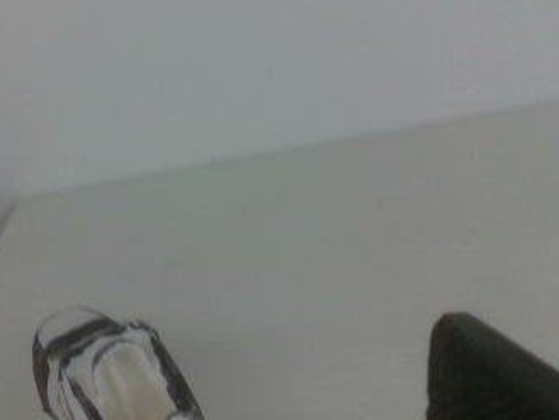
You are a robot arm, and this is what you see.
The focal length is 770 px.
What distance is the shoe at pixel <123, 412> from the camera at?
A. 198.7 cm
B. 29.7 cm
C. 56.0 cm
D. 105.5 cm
B
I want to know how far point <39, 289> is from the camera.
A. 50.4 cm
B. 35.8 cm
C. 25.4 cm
A
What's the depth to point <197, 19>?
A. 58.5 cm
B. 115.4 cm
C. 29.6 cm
A
